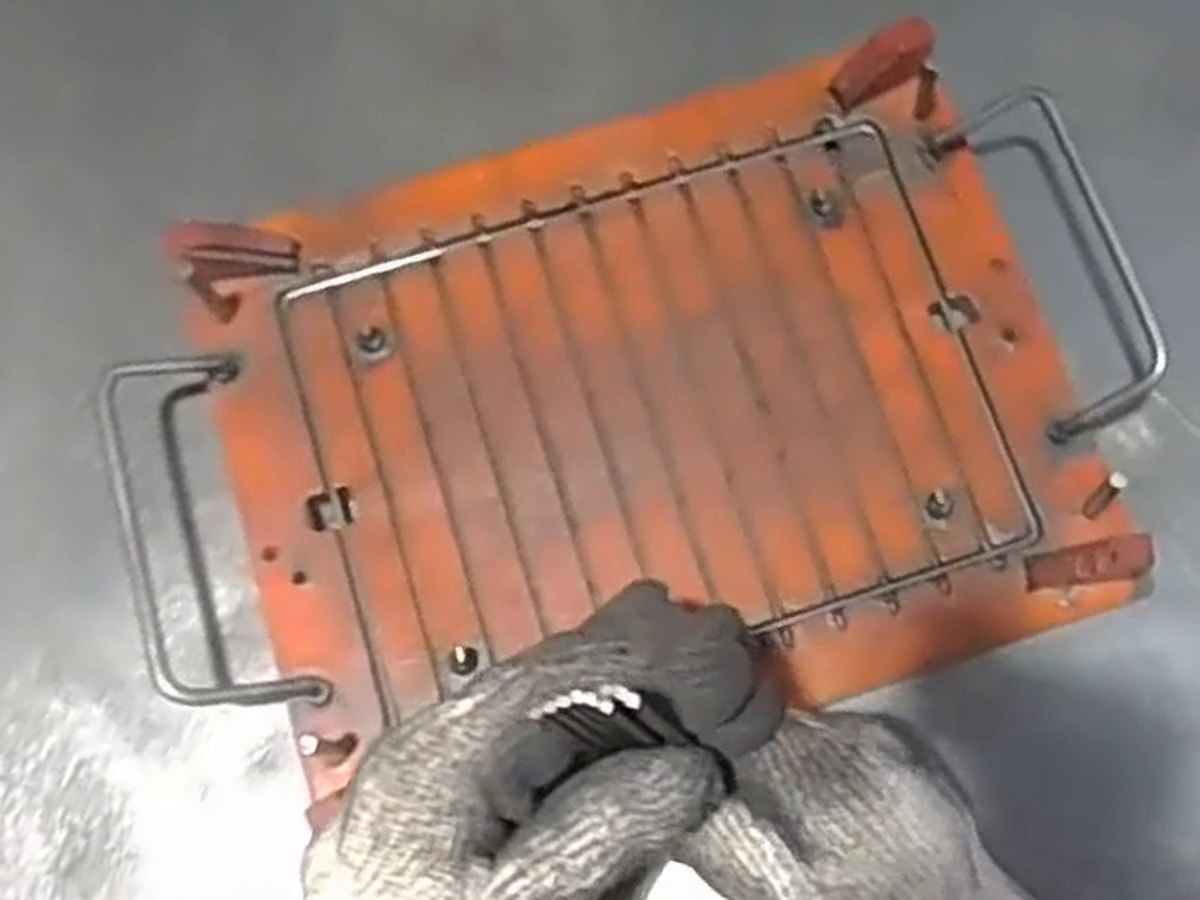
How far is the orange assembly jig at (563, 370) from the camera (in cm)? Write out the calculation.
Edges: (126, 572), (1141, 283)
Actual span ~ 39.1 cm
Apparent span = sqrt((1141 - 126)**2 + (572 - 283)**2) = 1055 px
Focal length ~ 1190 px
Distance from the camera = focal length * actual span / apparent span = 1190 * 39.1 / 1055 = 44.1 cm
